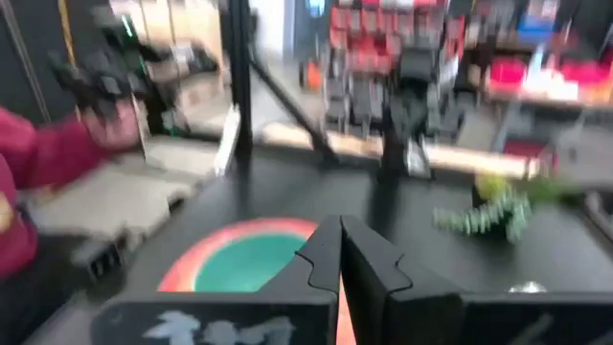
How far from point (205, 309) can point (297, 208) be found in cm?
53.1

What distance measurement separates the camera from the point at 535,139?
2664mm

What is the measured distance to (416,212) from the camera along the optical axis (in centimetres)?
56.8

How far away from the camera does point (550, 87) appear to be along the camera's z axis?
193.8cm

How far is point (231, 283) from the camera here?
365 mm

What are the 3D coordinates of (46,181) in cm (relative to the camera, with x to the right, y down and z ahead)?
(-57.9, 1.7, 66.7)

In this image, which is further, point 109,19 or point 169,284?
point 109,19

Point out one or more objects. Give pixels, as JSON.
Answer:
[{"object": "plate", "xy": [192, 264]}]

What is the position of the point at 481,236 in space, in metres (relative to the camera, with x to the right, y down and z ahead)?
(0.293, 0.105, 0.514)

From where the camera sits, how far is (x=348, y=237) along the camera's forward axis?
0.277 ft

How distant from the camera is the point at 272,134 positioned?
0.825 metres

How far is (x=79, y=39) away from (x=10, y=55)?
1.273 ft

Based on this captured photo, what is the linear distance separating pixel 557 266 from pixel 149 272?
1.955ft

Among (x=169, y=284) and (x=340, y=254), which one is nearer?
(x=340, y=254)

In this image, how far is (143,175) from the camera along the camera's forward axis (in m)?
2.203

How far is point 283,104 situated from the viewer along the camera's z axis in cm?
70.0

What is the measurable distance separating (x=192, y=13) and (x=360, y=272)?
3.741 metres

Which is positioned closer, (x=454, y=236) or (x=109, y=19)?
(x=454, y=236)
